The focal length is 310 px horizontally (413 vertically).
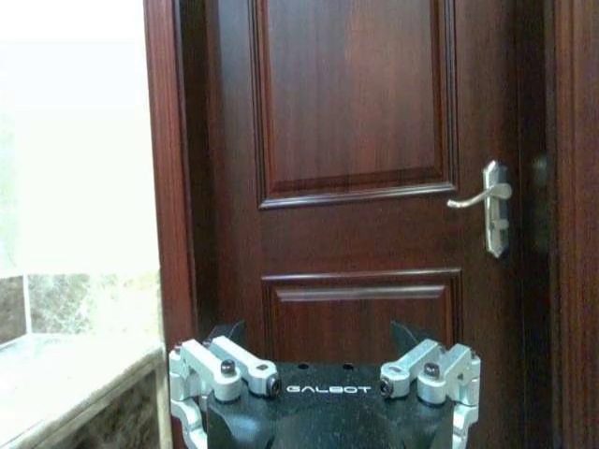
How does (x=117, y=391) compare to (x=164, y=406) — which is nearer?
(x=117, y=391)

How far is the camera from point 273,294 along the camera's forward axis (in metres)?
0.716

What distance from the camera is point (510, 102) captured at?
1.981 feet

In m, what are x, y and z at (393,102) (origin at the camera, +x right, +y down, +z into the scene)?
(0.192, -0.203, 0.651)

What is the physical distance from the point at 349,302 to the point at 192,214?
37.3 centimetres

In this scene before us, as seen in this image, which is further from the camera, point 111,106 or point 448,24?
point 111,106

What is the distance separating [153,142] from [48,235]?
0.336m

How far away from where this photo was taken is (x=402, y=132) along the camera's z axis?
0.650 m

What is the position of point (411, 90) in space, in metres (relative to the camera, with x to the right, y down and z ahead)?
(0.228, -0.220, 0.643)

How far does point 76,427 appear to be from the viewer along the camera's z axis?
1.454 feet

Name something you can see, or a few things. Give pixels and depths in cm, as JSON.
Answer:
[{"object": "dark door", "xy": [356, 187], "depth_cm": 67.3}]

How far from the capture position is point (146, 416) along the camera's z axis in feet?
2.053

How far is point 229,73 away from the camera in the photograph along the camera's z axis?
715 millimetres

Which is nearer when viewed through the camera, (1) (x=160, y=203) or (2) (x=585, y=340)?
(2) (x=585, y=340)

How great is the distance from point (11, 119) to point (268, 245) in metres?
0.654

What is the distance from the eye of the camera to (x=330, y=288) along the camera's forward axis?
0.691 m

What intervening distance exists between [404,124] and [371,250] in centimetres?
21.4

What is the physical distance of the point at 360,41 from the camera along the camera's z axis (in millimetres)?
660
